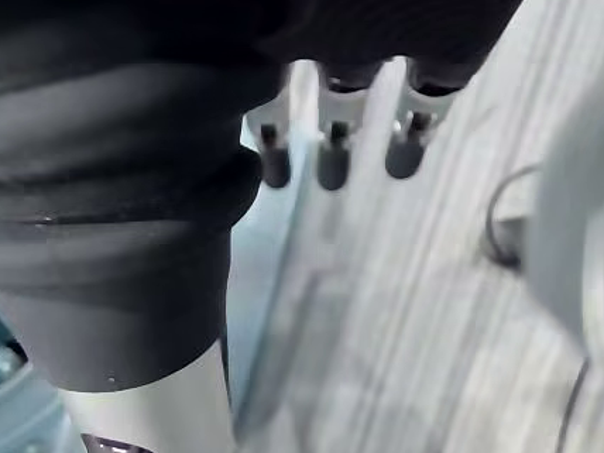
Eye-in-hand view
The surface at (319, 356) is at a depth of 710 mm.
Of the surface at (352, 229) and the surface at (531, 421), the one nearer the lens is the surface at (531, 421).
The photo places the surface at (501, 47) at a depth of 605 mm.
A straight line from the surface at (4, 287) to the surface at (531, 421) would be 634 mm long.
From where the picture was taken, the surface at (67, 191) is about 49 mm away.
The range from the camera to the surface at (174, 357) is 61 mm.
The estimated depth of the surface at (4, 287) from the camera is 51 mm.
